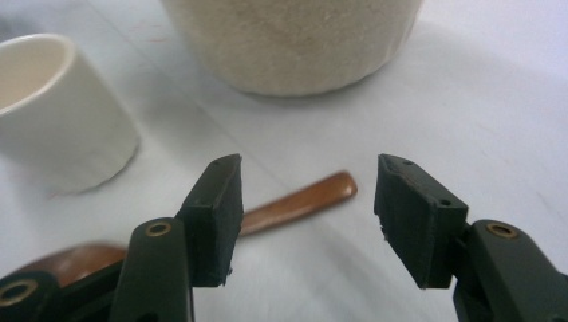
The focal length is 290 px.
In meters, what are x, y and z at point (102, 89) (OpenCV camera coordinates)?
(-0.098, -0.039, 0.157)

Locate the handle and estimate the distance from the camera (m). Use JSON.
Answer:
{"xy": [302, 201], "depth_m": 0.153}

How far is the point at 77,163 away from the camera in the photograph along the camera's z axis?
15.5 cm

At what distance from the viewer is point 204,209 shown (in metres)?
0.072

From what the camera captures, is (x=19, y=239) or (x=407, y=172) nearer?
(x=407, y=172)

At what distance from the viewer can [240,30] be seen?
0.468 feet

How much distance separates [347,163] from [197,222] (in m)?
0.111

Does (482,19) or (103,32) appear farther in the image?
(103,32)

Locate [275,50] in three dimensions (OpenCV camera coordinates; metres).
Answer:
(-0.004, -0.057, 0.149)

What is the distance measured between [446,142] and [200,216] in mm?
150

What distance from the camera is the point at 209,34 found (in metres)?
0.153

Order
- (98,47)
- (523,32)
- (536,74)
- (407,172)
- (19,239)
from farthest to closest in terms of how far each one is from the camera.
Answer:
(98,47) → (523,32) → (536,74) → (19,239) → (407,172)

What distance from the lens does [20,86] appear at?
0.160m

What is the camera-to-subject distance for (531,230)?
0.442 ft

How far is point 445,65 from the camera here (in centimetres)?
20.2

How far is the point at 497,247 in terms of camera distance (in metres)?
0.061

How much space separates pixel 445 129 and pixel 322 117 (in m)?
0.073

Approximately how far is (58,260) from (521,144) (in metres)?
0.247
